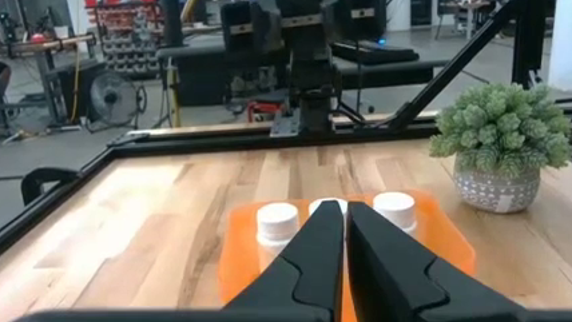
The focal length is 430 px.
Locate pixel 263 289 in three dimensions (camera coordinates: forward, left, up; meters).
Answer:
(0.064, 0.003, -0.019)

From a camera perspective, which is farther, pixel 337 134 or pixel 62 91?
pixel 62 91

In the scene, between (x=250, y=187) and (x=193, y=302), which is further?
(x=250, y=187)

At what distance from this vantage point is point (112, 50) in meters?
3.37

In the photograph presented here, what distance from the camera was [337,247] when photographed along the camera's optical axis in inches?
3.07

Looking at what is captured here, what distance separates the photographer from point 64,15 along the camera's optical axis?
381.9 centimetres

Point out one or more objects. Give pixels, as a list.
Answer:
- basket [354, 281]

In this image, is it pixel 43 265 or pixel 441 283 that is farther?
pixel 43 265

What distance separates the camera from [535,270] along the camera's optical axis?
1.030 ft

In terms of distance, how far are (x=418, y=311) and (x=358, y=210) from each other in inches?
1.65

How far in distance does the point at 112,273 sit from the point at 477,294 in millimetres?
351

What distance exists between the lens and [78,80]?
330.5 cm

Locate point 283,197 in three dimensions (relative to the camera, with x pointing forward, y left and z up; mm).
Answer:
(441, 2, -36)

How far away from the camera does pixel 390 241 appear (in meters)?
0.08

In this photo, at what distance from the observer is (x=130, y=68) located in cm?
342.3

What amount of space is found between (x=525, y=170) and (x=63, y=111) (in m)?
3.62

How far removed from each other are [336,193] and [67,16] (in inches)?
162.61

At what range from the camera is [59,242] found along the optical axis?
0.41 meters
